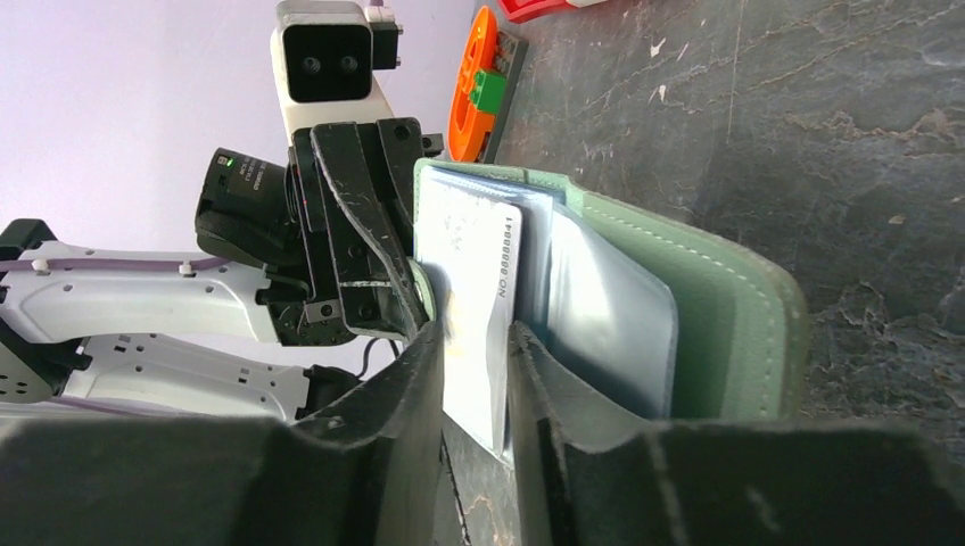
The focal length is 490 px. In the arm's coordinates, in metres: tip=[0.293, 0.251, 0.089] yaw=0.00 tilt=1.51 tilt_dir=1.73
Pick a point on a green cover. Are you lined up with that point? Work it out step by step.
Green cover: at (742, 307)
Spot straight below the gripper: (696, 360)
Gap right in the image: about 0.061 m
Gap up in the image: about -0.014 m, after correcting for the viewing angle (in raw pixels, the point is above the landing spot)
Image right, in the arm's axes = (cos(yaw), sin(yaw)) = (cos(0.00), sin(0.00)) = (1.000, 0.000)
Image up, in the arm's axes = (-sin(yaw), cos(yaw)) = (0.000, 1.000)
Move = gap right * image right + gap up * image up = 0.061 * (1.000, 0.000) + (-0.014) * (0.000, 1.000) = (0.061, -0.014) m
Target = tip + move = (0.293, 0.251) + (0.061, -0.014) = (0.354, 0.237) m
Distance to move = sqrt(0.061^2 + (-0.014)^2) = 0.063 m
Lined up (within 0.02 m)? 0.063 >= 0.02, so no
